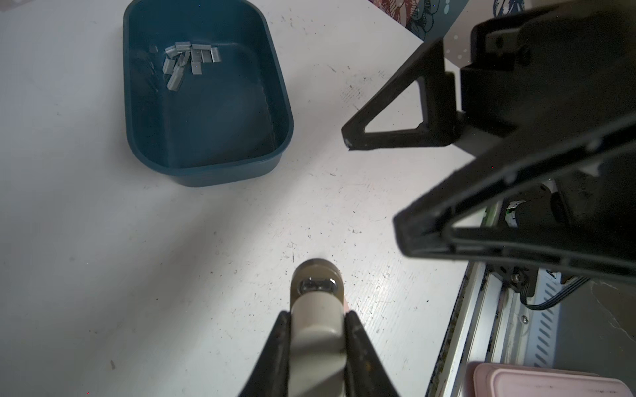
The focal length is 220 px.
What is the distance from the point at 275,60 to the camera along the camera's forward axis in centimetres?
28.2

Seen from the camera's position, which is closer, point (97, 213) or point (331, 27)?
point (97, 213)

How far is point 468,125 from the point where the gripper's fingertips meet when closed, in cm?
14.1

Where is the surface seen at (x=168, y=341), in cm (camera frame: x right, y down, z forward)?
(-14.6, 13.7, 22.1)

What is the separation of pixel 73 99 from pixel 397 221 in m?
0.410

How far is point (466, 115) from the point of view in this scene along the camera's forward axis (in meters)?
0.149

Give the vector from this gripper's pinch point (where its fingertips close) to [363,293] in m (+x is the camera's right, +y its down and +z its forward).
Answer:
(0.058, 0.064, 0.181)

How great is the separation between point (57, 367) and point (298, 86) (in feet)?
1.316

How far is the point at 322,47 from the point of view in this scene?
0.404 meters

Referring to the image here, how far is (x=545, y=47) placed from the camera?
0.083 m

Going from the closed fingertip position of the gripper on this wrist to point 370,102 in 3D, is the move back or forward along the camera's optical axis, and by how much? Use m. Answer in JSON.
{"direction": "forward", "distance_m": 0.050}

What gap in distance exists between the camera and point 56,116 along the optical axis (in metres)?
0.269

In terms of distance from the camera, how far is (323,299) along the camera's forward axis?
8.8 cm

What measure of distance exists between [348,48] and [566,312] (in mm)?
521

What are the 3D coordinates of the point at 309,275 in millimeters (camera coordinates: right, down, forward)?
(-3, 38, 110)

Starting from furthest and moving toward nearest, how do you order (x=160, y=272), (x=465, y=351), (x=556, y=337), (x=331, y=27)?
(x=331, y=27) > (x=556, y=337) > (x=465, y=351) > (x=160, y=272)

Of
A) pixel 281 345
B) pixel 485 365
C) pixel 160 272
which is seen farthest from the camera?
pixel 485 365

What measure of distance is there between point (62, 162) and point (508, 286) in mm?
587

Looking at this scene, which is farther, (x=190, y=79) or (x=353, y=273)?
(x=190, y=79)

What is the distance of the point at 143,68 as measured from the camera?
27.1cm

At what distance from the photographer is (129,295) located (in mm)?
226

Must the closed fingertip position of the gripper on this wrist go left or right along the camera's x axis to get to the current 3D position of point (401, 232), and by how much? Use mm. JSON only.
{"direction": "right", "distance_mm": 27}

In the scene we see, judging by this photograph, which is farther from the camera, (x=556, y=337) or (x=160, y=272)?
(x=556, y=337)

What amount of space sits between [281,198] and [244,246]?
7.1cm

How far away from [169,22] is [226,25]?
75mm

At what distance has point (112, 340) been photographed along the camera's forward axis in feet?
0.696

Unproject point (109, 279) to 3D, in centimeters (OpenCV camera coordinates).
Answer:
(-21.1, 8.2, 22.7)
